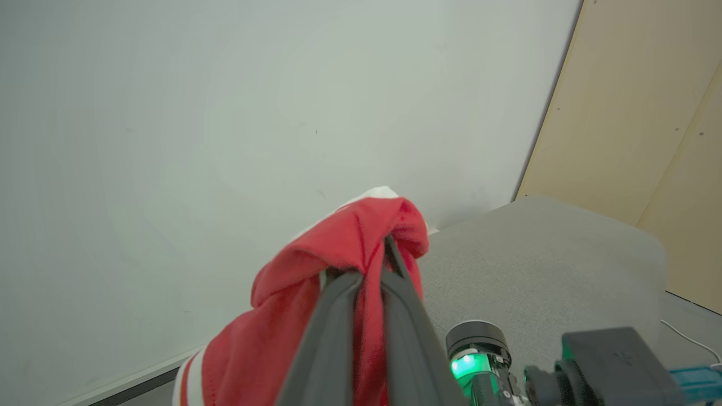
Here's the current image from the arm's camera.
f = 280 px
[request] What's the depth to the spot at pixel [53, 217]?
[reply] 40.9 centimetres.
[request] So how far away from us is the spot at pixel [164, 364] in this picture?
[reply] 62.1 centimetres.
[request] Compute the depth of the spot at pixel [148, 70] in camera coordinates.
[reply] 42.4 centimetres.
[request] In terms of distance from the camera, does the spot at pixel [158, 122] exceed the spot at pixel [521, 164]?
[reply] No.
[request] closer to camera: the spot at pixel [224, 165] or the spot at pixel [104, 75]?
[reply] The spot at pixel [104, 75].
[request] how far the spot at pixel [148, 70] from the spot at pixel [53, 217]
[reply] 27.4 centimetres.
